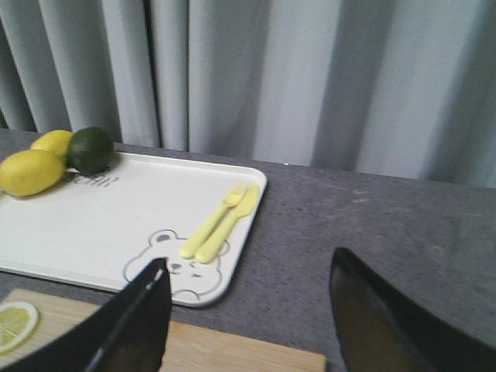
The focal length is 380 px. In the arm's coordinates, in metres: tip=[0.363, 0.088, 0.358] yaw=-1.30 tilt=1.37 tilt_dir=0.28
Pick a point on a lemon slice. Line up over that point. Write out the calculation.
Lemon slice: at (18, 315)
Going straight down, the gripper lands: below the picture
Offset right in the picture ≈ -0.231 m
Offset up in the picture ≈ 0.161 m
Picture right, in the arm's axes = (cos(yaw), sin(yaw)) = (cos(-1.30), sin(-1.30)) = (0.267, -0.964)
Picture up, in the arm's axes = (-sin(yaw), cos(yaw)) = (0.964, 0.267)
Move = offset right · picture right + offset up · picture up = -0.231 · (0.267, -0.964) + 0.161 · (0.964, 0.267) = (0.094, 0.266) m
New position = tip + move = (0.363, 0.088) + (0.094, 0.266) = (0.457, 0.354) m
Distance to move = √(0.094² + 0.266²) = 0.282 m
Already lined up (within 0.02 m)? 0.282 ≥ 0.02, so no
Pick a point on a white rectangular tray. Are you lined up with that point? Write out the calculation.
White rectangular tray: at (88, 232)
Going straight down, the gripper lands: below the picture
Offset right in the picture ≈ -0.217 m
Offset up in the picture ≈ 0.300 m
Picture right, in the arm's axes = (cos(yaw), sin(yaw)) = (cos(-1.30), sin(-1.30)) = (0.267, -0.964)
Picture up, in the arm's axes = (-sin(yaw), cos(yaw)) = (0.964, 0.267)
Move = offset right · picture right + offset up · picture up = -0.217 · (0.267, -0.964) + 0.300 · (0.964, 0.267) = (0.231, 0.289) m
New position = tip + move = (0.363, 0.088) + (0.231, 0.289) = (0.594, 0.377) m
Distance to move = √(0.231² + 0.289²) = 0.370 m
Lined up (within 0.02 m)? 0.370 ≥ 0.02, so no
